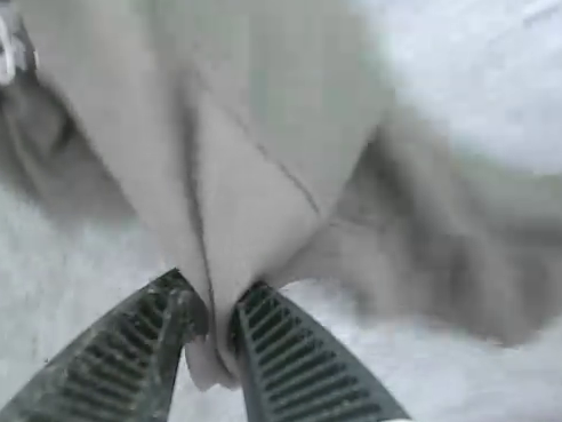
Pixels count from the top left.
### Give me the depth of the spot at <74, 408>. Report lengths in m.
~0.082 metres

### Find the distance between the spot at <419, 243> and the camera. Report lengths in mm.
~223 millimetres

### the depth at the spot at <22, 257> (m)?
~0.220 metres

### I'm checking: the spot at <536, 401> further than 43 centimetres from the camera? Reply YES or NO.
NO

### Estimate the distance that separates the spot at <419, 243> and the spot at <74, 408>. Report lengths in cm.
~16.9 centimetres

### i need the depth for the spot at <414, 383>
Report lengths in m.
~0.255 metres

